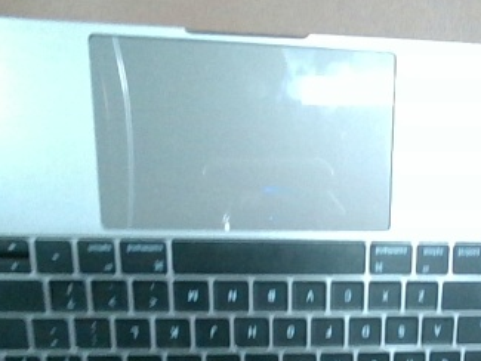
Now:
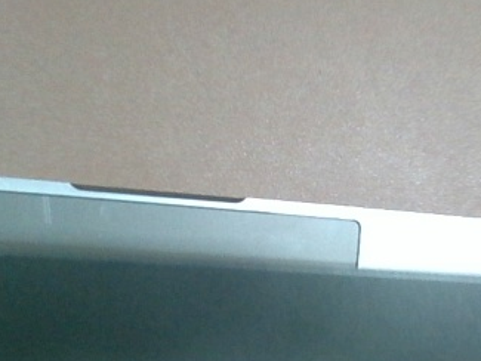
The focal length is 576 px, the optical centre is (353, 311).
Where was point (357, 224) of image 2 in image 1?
[393, 55]
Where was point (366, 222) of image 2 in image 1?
[400, 52]
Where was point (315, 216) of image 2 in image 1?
[361, 47]
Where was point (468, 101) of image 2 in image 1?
out of view
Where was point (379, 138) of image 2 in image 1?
out of view
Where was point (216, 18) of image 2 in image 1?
out of view
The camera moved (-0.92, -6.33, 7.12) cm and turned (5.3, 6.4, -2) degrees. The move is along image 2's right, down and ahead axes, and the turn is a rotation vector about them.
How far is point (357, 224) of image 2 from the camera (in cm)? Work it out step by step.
Same point in image 1: (393, 55)
Lens distortion: small
With the camera's turn undone = (393, 55) rotated by (-5.3, -6.4, 2) degrees = (336, 117)
Shift in y = 117 - 224 = -107 px
Pixels from centre = 117 - 311 = -194 px
Depth = (focal length * move down - pixels from centre * move ahead) / shift = (576 * (-6.33) - (-194) * 7.12) / (-107) = (-3646.08 - (-1381.28)) / (-107) = -2264.8 / (-107) = 21.2 cm
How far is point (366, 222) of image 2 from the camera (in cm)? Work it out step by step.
Same point in image 1: (400, 52)
Lens distortion: small
With the camera's turn undone = (400, 52) rotated by (-5.3, -6.4, 2) degrees = (343, 115)
Shift in y = 115 - 222 = -107 px
Pixels from centre = 115 - 311 = -196 px
Depth = (focal length * move down - pixels from centre * move ahead) / shift = (576 * (-6.33) - (-196) * 7.12) / (-107) = (-3646.08 - (-1395.52)) / (-107) = -2250.56 / (-107) = 21.0 cm
